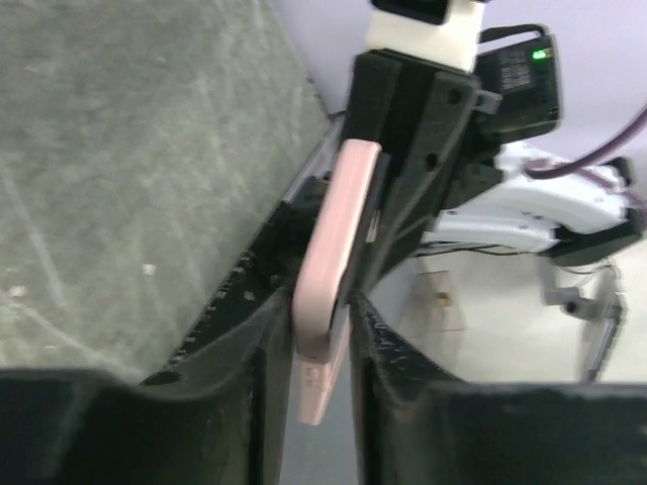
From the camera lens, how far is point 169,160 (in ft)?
1.45

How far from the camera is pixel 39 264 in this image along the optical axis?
1.072 ft

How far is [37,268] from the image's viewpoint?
0.33 metres

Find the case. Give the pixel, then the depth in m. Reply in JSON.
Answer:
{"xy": [337, 232], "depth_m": 0.135}

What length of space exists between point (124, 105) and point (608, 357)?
2.255ft

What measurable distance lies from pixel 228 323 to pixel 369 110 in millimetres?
320

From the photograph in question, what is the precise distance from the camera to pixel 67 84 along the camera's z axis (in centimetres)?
36.6

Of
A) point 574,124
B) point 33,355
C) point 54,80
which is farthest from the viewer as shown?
point 574,124

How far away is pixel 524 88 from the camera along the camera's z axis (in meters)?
0.28

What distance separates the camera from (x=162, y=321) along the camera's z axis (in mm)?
406

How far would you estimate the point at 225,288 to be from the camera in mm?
478

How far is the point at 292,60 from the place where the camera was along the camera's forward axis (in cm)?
66.5

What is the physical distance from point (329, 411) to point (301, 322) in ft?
1.68

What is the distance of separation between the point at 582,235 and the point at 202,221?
40.9 centimetres

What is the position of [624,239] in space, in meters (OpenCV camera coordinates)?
(0.312, -0.003, 0.438)

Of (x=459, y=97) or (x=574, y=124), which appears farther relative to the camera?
(x=574, y=124)

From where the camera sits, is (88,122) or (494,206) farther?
(494,206)

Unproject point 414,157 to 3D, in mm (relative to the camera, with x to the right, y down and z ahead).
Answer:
(45, -42, 214)
